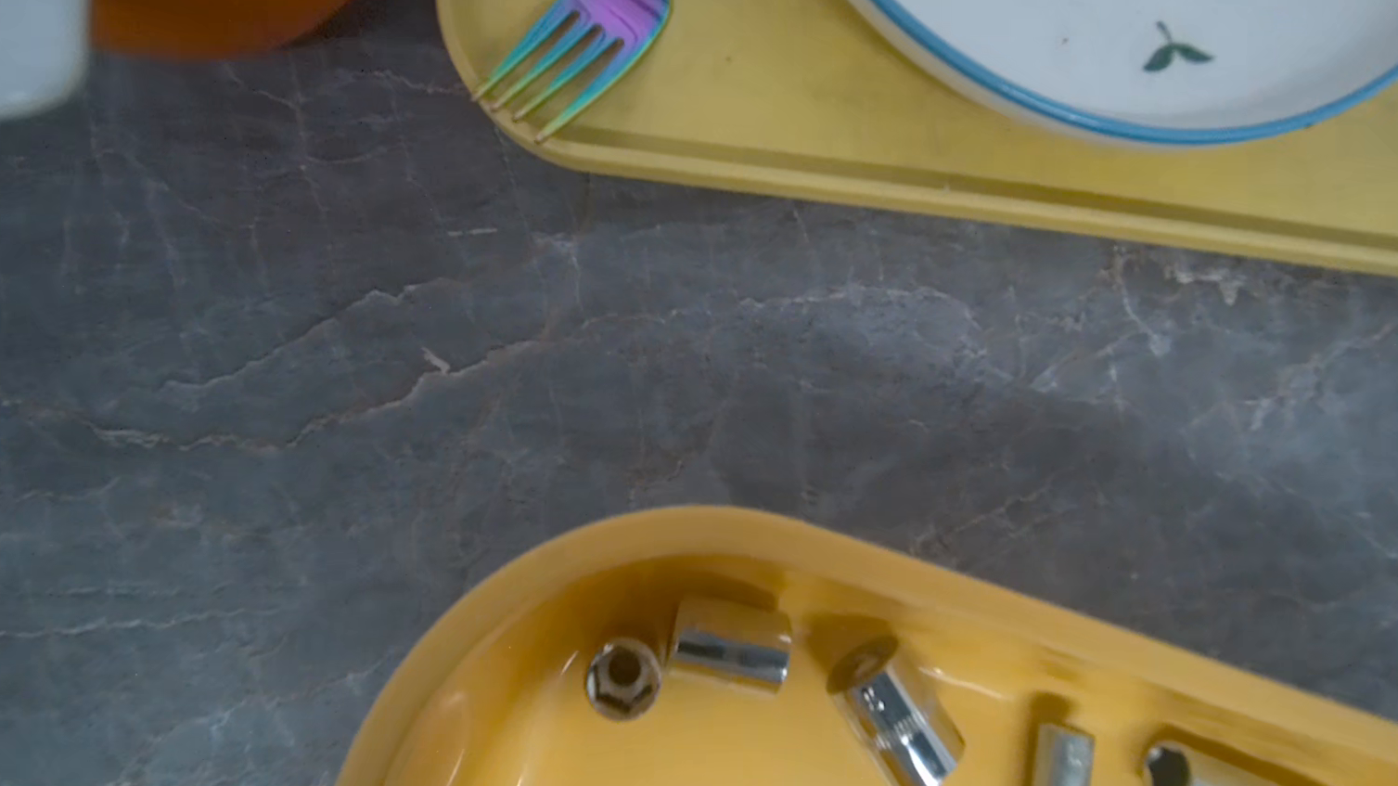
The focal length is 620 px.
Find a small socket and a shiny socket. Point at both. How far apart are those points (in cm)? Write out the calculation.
Small socket: pixel (623, 680), depth ≈ 12.6 cm
Shiny socket: pixel (883, 692), depth ≈ 13.1 cm
Gap in the image plane ≈ 5.4 cm
Depth gap = 13.1 − 12.6 = 0.5 cm
Distance = √(gap in the image plane² + depth gap²) = √(5.4² + 0.5²) = 5.4 cm
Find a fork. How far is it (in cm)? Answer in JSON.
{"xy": [611, 12], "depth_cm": 14.8}
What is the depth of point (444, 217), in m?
0.150
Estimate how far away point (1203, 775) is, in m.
0.142
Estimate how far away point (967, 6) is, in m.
0.149
